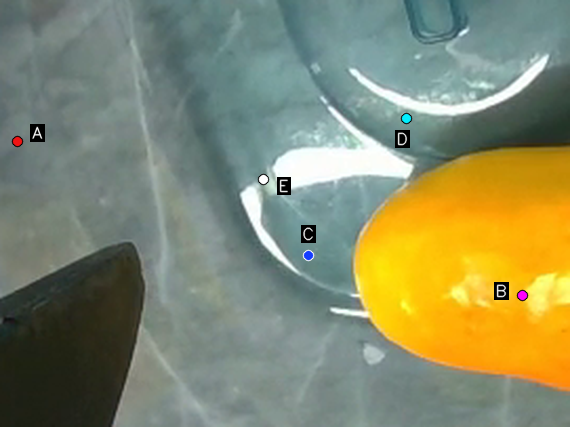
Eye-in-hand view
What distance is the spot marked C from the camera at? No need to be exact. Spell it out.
Two hundred seventy-four millimetres.

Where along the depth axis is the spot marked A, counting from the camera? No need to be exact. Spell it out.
Three hundred eight millimetres.

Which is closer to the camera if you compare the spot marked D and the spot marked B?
The spot marked B.

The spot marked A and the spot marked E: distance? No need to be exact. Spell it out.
Ninety-eight millimetres.

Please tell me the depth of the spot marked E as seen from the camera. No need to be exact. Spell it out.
Two hundred sixty-eight millimetres.

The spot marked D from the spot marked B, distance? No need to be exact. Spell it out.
Seventy-two millimetres.

